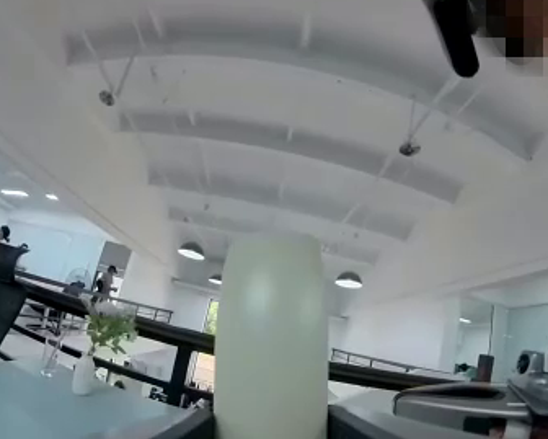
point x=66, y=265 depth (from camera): 433.7 cm
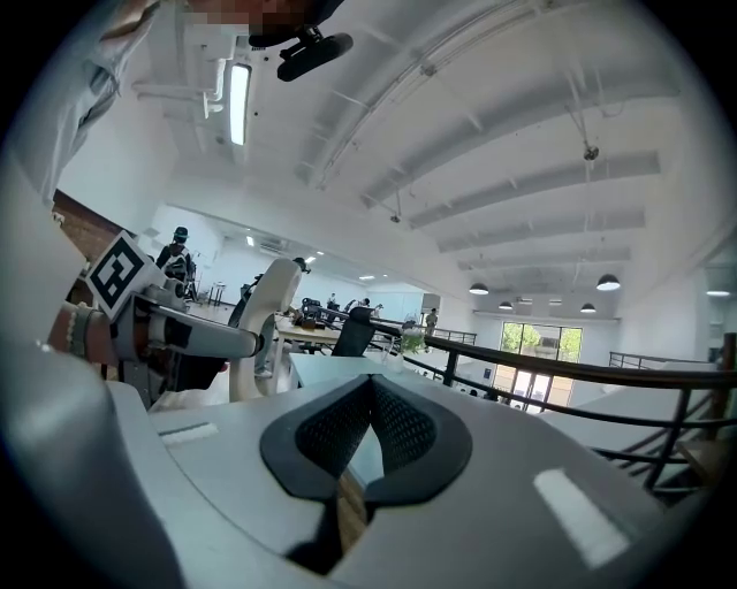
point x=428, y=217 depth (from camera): 415.7 cm
